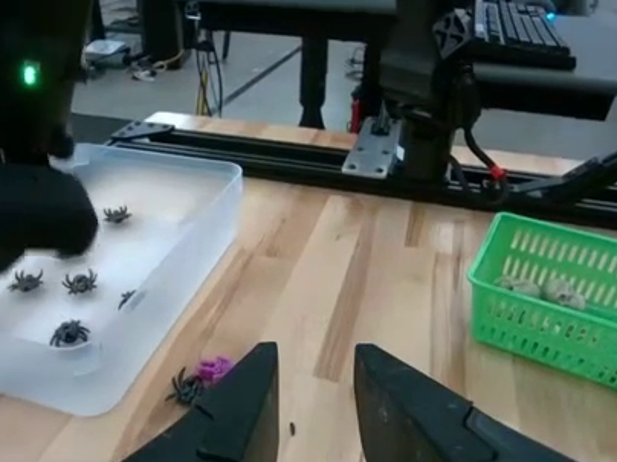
Prompt: Looking at the image, is the small black plastic spider at <80, 284> situated on the gripper's left or right?
A: right
B: left
Response: B

Prompt: how far forward must the claw go to be level with the small black plastic spider at <80, 284>
A: 96 cm
B: 15 cm
C: 51 cm
D: 28 cm
Response: D

